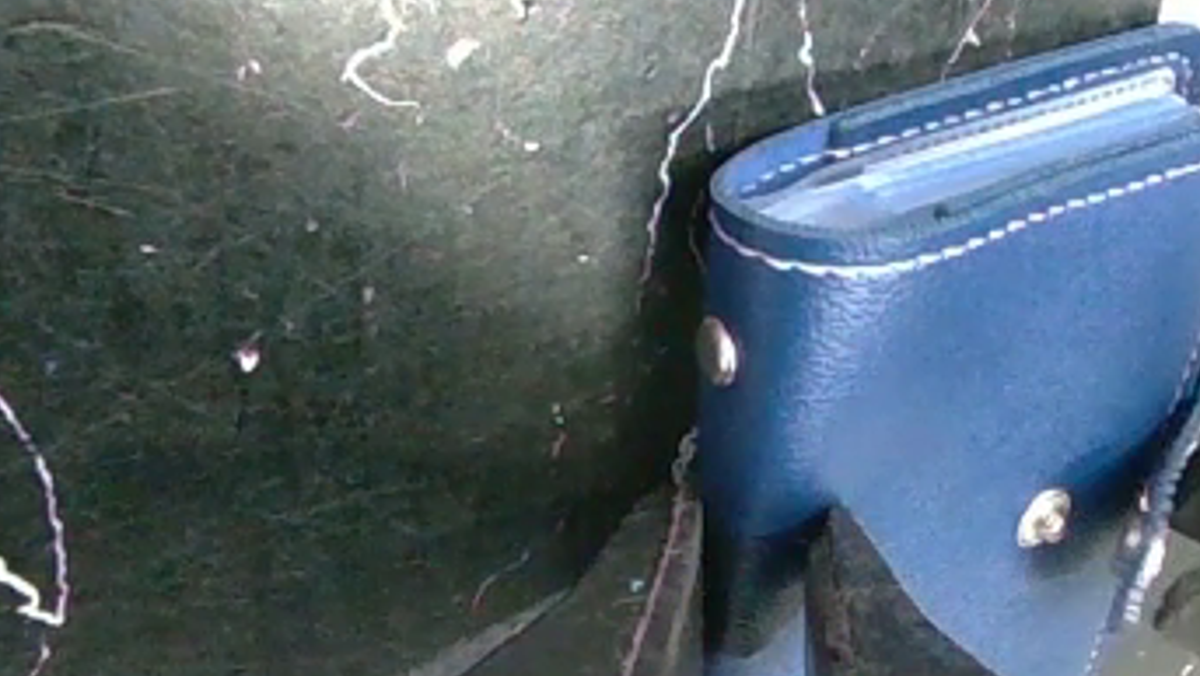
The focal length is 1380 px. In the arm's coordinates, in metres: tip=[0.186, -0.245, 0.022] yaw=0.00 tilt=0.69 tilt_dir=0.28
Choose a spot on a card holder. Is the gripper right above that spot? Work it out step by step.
Card holder: pixel (970, 274)
Going straight down, the gripper lands at: (712, 488)
Gap right in the picture ≈ 0.017 m
Gap up in the picture ≈ 0.033 m
Picture right, in the arm's axes = (cos(yaw), sin(yaw)) = (cos(0.00), sin(0.00)) = (1.000, 0.000)
Picture up, in the arm's axes = (-sin(yaw), cos(yaw)) = (0.000, 1.000)
Move = gap right · picture right + gap up · picture up = 0.017 · (1.000, 0.000) + 0.033 · (0.000, 1.000) = (0.017, 0.033) m
Target = tip + move = (0.186, -0.245) + (0.017, 0.033) = (0.203, -0.212) m
Distance to move = √(0.017² + 0.033²) = 0.037 m
Lined up (within 0.02 m)? 0.037 ≥ 0.02, so no
